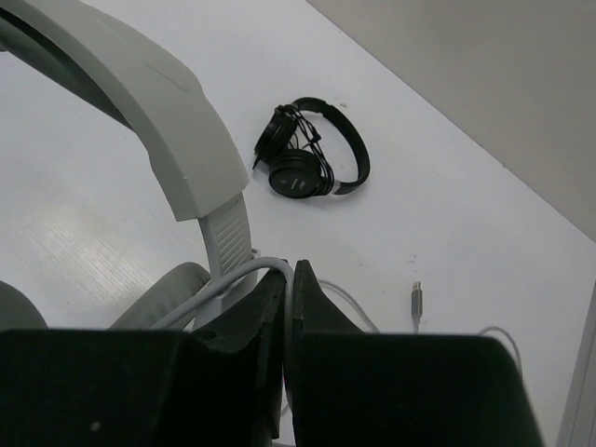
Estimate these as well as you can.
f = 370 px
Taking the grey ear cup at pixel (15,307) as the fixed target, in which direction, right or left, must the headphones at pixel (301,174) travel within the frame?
Left
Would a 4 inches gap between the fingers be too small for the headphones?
Yes
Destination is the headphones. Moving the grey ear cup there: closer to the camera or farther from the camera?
Farther
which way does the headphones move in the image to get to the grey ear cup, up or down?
Down
